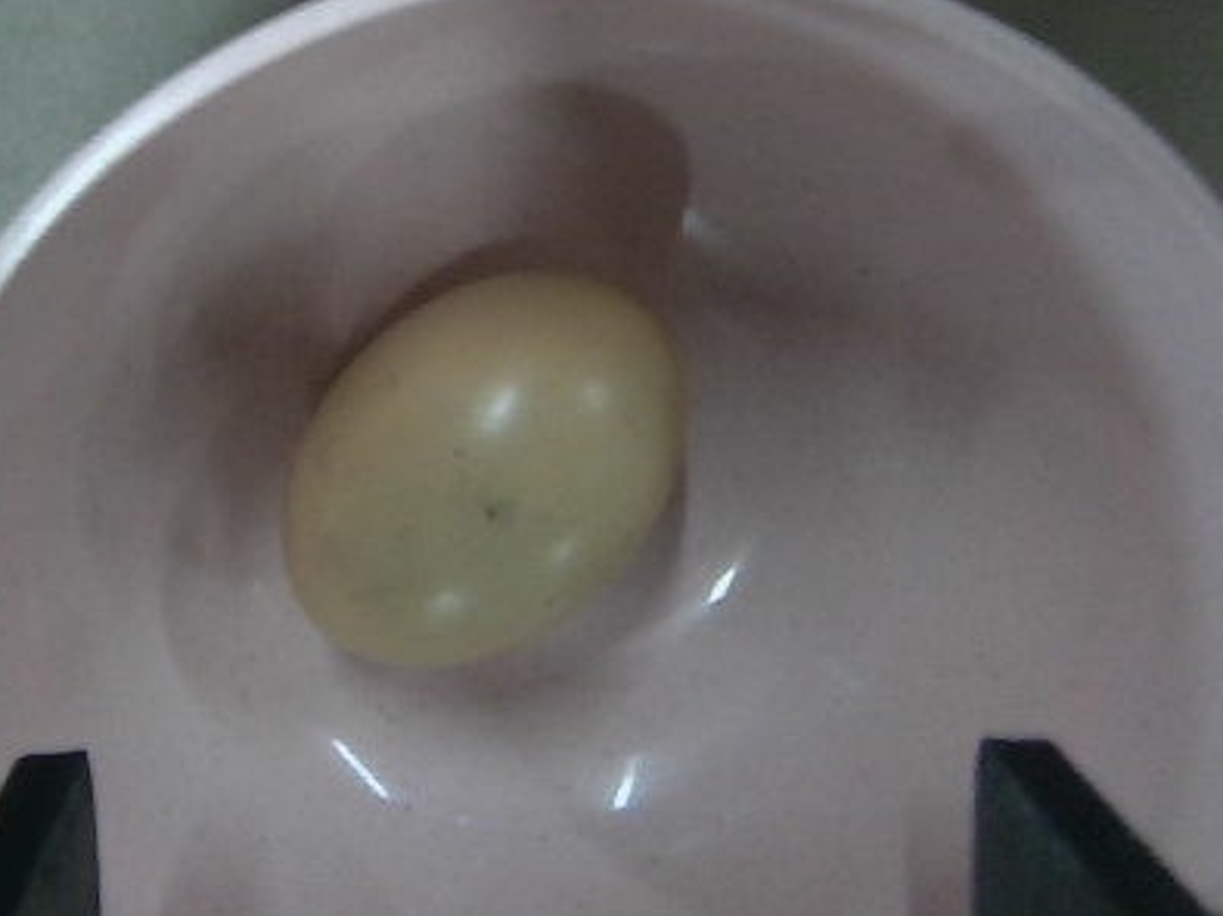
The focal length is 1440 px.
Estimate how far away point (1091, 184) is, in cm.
13.8
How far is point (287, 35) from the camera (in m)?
0.128
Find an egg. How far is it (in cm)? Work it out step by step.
Position in the image: (488, 458)
Edges: (322, 629), (642, 308)
Span in pixels = √((642 - 322)² + (629 - 308)²) = 453 px
Physical span ≈ 5.8 cm
Distance from the camera = focal length × physical span / span in pixels = 1440 × 5.8 / 453 = 18.4 cm
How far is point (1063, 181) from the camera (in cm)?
14.1
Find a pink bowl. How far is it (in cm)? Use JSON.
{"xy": [1013, 489], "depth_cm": 18.1}
